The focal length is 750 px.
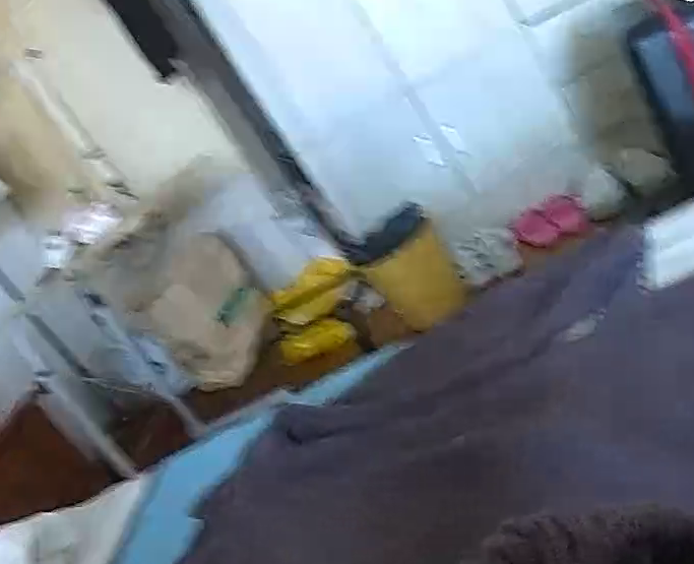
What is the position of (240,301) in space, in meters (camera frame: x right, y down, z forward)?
(-0.288, 0.046, 2.043)

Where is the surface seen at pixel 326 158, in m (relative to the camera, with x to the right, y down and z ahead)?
(-0.064, -0.344, 2.111)

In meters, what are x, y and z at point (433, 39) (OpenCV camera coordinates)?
(0.206, -0.658, 1.981)

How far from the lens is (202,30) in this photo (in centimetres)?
198.3

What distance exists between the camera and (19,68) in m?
2.20

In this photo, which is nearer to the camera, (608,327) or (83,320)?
(608,327)

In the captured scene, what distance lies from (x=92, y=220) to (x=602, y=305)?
1364 millimetres

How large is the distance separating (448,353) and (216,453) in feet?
1.20

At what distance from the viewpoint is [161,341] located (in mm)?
1987

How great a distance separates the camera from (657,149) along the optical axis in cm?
204.1

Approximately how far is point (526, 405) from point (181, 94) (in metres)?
1.84

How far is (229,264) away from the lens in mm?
2075

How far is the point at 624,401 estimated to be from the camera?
0.53 meters

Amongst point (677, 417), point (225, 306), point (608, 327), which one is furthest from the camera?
point (225, 306)

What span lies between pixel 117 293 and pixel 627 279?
1691 millimetres

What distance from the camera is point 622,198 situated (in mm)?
1886

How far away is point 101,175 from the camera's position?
7.631ft

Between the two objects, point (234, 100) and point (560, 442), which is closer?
point (560, 442)

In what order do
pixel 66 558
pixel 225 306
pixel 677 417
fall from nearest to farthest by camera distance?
pixel 677 417 < pixel 66 558 < pixel 225 306

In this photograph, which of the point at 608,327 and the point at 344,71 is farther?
the point at 344,71

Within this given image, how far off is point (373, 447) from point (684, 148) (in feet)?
2.91

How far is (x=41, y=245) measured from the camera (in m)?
2.47

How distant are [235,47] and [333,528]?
1.63m
